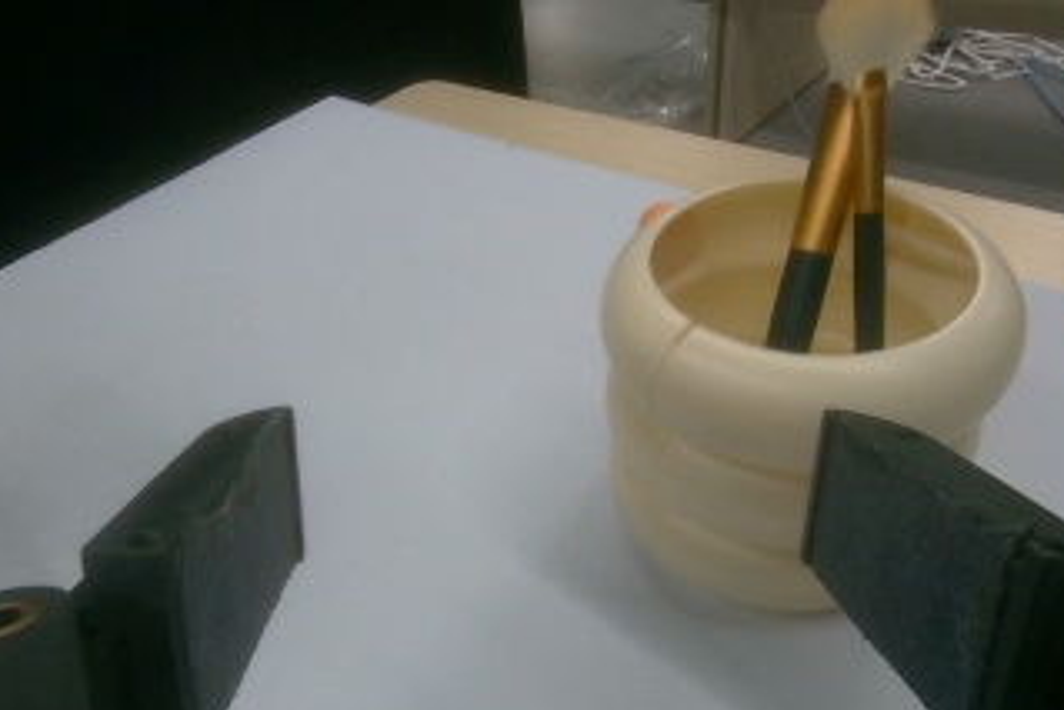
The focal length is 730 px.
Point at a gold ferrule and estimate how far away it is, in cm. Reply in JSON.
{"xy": [832, 158], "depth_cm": 19.4}
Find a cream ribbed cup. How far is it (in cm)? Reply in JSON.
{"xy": [715, 398], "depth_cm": 16.8}
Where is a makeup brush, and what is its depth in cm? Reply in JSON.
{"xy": [882, 38], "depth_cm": 17.9}
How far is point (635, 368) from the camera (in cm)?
18.4
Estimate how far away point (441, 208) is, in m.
0.43
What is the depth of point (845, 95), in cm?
18.9
